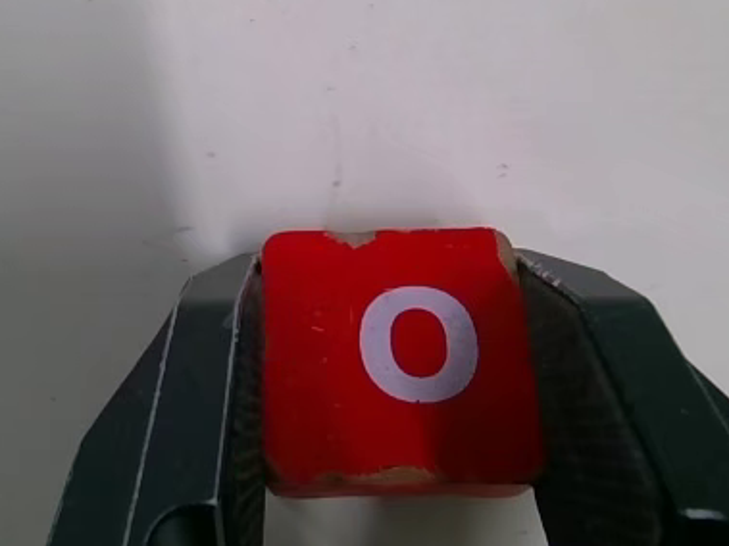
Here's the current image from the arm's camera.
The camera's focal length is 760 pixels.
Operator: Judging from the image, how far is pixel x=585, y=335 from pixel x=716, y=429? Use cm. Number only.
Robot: 1.3
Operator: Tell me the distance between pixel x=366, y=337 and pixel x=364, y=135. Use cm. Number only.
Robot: 4.0
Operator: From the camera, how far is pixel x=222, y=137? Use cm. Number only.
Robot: 11.6
